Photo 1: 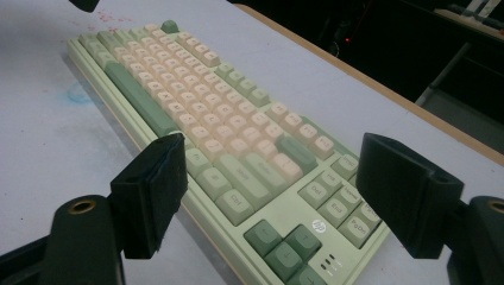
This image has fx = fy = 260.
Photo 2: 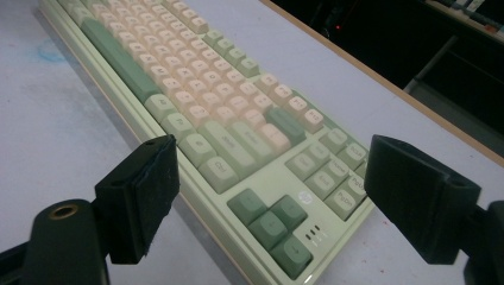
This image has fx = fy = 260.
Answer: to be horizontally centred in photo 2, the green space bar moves right.
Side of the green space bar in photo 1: left.
